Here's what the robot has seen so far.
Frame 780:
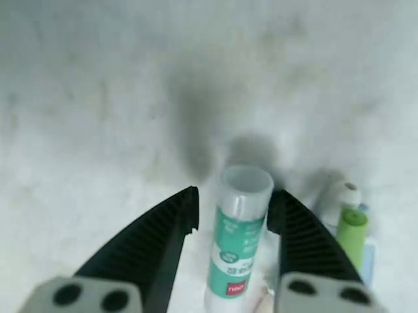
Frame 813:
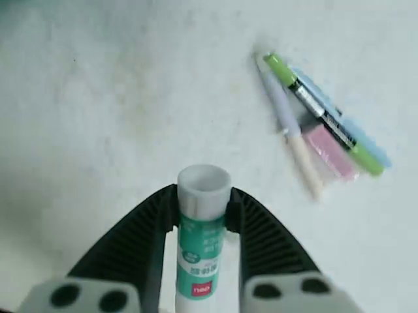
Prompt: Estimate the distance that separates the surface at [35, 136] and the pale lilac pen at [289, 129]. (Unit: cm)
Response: 20.3

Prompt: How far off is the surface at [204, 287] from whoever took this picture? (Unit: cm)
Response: 13.6

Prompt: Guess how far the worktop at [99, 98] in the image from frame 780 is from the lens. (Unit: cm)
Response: 11.4

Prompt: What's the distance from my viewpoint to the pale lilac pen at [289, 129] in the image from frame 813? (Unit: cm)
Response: 23.9

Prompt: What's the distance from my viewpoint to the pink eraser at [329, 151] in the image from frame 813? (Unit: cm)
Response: 24.5

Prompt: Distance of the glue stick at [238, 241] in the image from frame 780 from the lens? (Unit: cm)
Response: 11.4

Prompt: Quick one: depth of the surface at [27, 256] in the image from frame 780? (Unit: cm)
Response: 18.3

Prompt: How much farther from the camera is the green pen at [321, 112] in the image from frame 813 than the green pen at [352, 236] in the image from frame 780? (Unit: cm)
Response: 12.2

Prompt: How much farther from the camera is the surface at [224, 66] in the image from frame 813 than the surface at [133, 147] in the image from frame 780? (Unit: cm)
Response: 9.9

